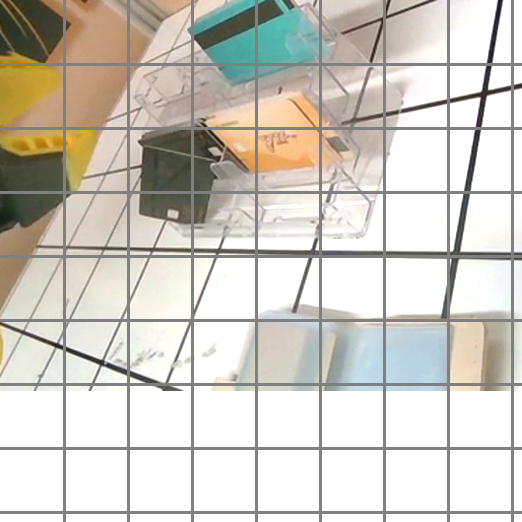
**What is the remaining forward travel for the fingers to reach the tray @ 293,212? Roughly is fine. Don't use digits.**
twenty-five centimetres

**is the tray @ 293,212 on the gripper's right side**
yes

